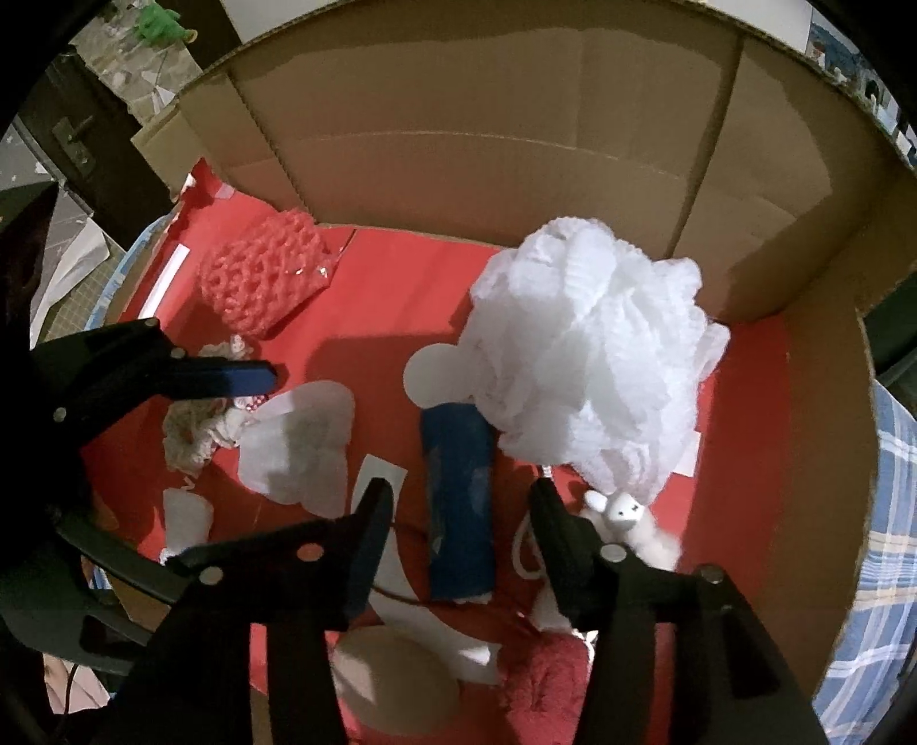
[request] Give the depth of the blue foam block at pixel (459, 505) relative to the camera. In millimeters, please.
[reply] Approximately 118 millimeters.
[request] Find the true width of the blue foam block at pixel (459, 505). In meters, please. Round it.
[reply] Somewhere near 0.02 meters.
